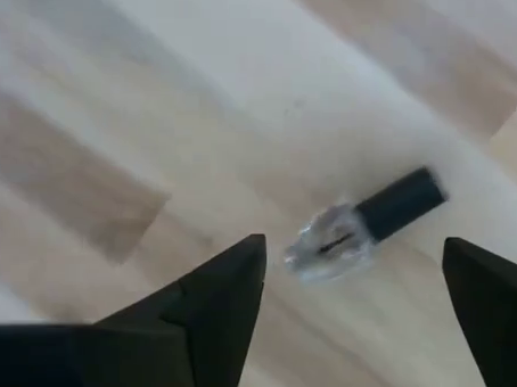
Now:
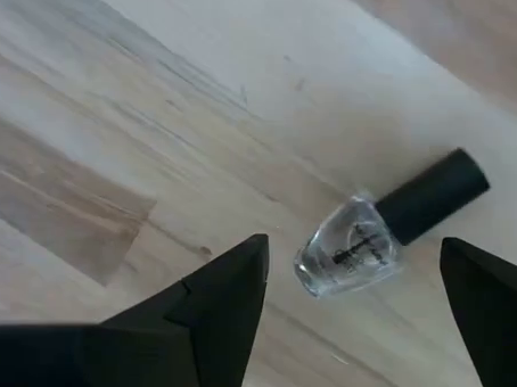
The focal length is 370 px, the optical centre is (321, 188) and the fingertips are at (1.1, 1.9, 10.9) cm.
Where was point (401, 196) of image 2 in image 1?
[375, 202]
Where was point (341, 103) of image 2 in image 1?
[330, 121]
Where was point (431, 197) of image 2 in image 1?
[399, 203]
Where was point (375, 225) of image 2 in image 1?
[353, 225]
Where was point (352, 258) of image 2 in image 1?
[332, 252]
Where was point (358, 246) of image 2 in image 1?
[337, 242]
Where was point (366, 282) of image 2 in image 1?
[343, 272]
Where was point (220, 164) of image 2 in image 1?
[226, 166]
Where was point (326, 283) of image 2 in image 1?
[309, 273]
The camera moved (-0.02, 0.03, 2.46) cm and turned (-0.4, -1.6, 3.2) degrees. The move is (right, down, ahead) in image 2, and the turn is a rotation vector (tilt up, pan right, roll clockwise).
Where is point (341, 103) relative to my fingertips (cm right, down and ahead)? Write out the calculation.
Match in image 1: (330, 121)
Lens distortion: small
Without the rotation = (330, 121) rotated by (0.4, 1.6, -3.2) degrees = (337, 118)
Disparity in y = 118 - 103 = 15 px
Pixels from centre = 118 - 188 = -70 px
Depth = (focal length × move down - pixels from centre × move ahead) / disparity = (370 × 0.03 - (-70) × 2.46) / 15 = (11.1 - (-172.2)) / 15 = 183.3 / 15 = 12.2 cm
Right of the camera = (x - centre x) × depth / focal length = (341 - 321) × 12.2 / 370 = 0.7 cm
Down from the camera = (y - centre y) × depth / focal length = (103 - 188) × 12.2 / 370 = -2.8 cm
Offset = (right, down, depth) - fingertips = (0.7, -2.8, 12.2) - (1.1, 1.9, 10.9) = (-0.4, -4.7, 1.3) cm
Would the fingertips close on that exact spot? no
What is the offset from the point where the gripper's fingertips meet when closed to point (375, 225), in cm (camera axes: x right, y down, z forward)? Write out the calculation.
Match in image 1: (353, 225)
Lens distortion: small
Without the rotation = (353, 225) rotated by (0.4, 1.6, -3.2) degrees = (365, 220)
Disparity in x = 365 - 375 = -10 px
Pixels from centre = 365 - 321 = 44 px
Depth = (focal length × move right - pixels from centre × move ahead) / disparity = (370 × (-0.02) - 44 × 2.46) / (-10) = (-7.4 - 108.24) / (-10) = -115.64 / (-10) = 11.6 cm
Right of the camera = (x - centre x) × depth / focal length = (375 - 321) × 11.6 / 370 = 1.7 cm
Down from the camera = (y - centre y) × depth / focal length = (225 - 188) × 11.6 / 370 = 1.2 cm
Offset = (right, down, depth) - fingertips = (1.7, 1.2, 11.6) - (1.1, 1.9, 10.9) = (0.6, -0.7, 0.7) cm
Would the fingertips close on that exact spot? maybe
